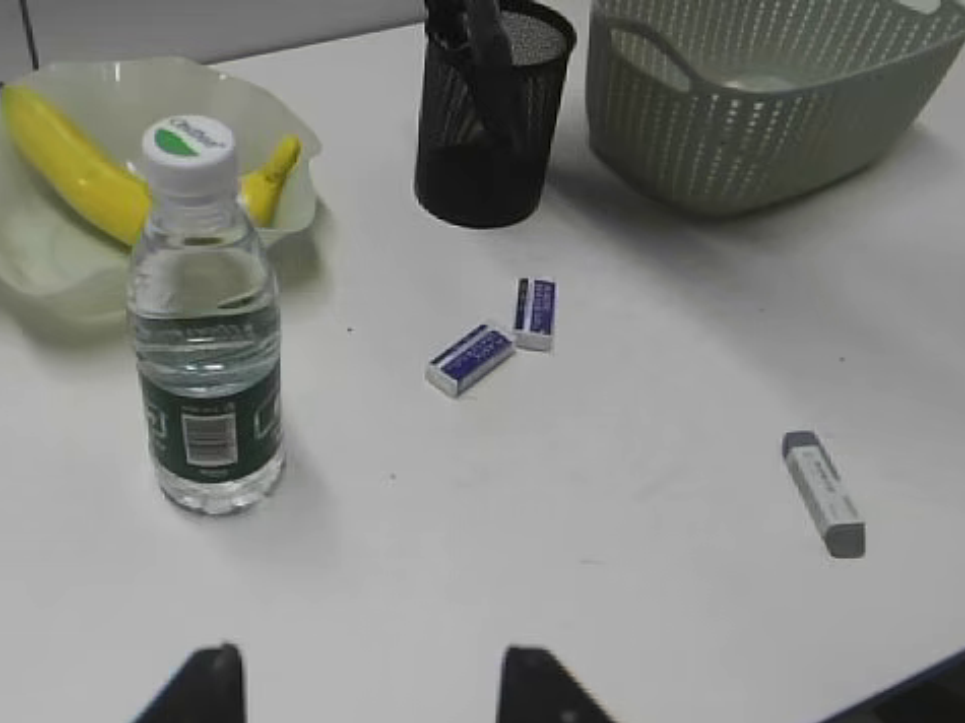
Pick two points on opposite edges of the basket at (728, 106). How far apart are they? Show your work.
Real span ≈ 19.4 cm
Edges: (588, 107), (923, 107)
Span in pixels = 923 − 588 = 335 px
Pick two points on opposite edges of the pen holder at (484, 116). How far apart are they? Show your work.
Real span ≈ 7.5 cm
Edges: (421, 107), (556, 118)
Span in pixels = √((556 − 421)² + (118 − 107)²) = 135 px
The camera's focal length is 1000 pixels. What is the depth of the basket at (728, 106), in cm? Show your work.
Depth = focal length × real span / span in pixels = 1000 × 19.4 / 335 = 57.9 cm
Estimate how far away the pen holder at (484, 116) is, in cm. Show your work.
Depth = focal length × real span / span in pixels = 1000 × 7.5 / 135 = 55.6 cm
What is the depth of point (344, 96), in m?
0.685
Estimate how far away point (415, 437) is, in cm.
47.5
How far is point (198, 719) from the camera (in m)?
0.096
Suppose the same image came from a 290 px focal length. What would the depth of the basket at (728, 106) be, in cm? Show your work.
Depth = focal length × real span / span in pixels = 290 × 19.4 / 335 = 16.8 cm
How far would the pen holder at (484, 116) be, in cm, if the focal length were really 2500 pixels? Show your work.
Depth = focal length × real span / span in pixels = 2500 × 7.5 / 135 = 138.9 cm
